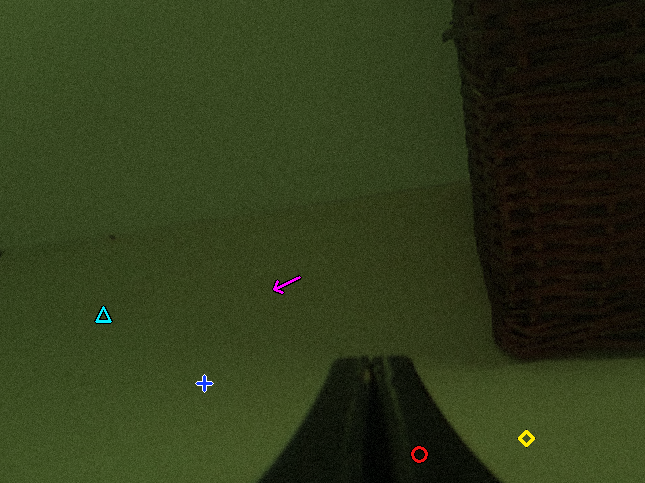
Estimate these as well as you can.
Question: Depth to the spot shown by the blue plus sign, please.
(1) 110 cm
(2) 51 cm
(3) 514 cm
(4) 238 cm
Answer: (2)

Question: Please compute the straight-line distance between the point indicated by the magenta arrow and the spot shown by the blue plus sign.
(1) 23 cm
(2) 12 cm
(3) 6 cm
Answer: (2)

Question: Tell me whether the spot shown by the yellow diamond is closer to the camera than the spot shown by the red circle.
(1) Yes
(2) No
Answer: (2)

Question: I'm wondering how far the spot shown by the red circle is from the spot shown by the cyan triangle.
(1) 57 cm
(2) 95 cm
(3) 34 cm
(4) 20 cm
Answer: (1)

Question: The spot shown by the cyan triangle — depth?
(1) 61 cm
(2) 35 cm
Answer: (1)

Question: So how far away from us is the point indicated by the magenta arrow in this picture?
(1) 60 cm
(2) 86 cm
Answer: (1)

